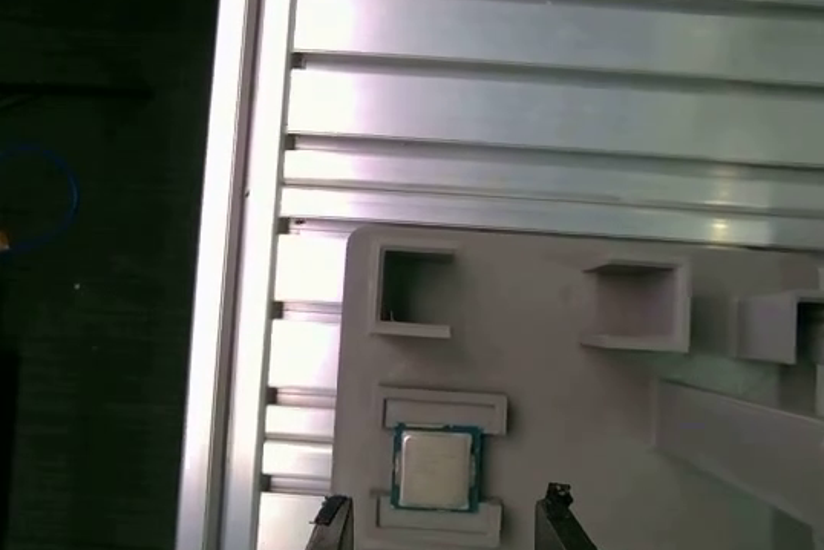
The photo places the small square cpu at (435,457) at a depth of 26.0 cm.
A gripper closing on the small square cpu at (435,457) needs an opening of about 3.8 cm.
